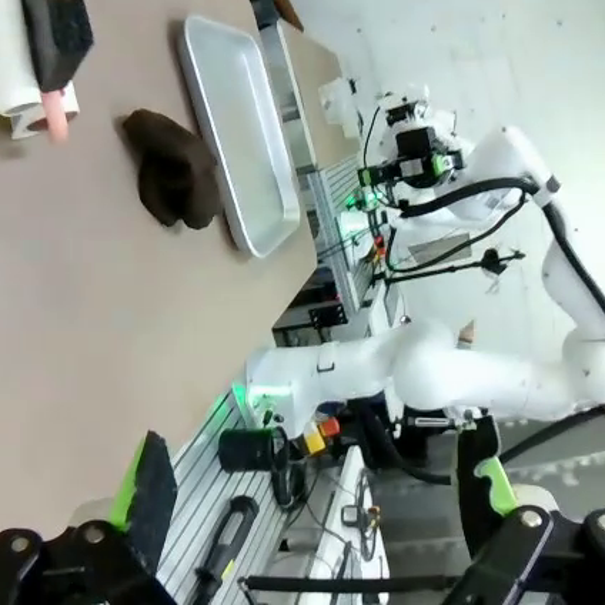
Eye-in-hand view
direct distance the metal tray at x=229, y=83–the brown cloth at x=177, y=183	34 cm
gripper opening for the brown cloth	8 cm
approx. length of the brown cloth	12 cm
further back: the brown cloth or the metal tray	the metal tray
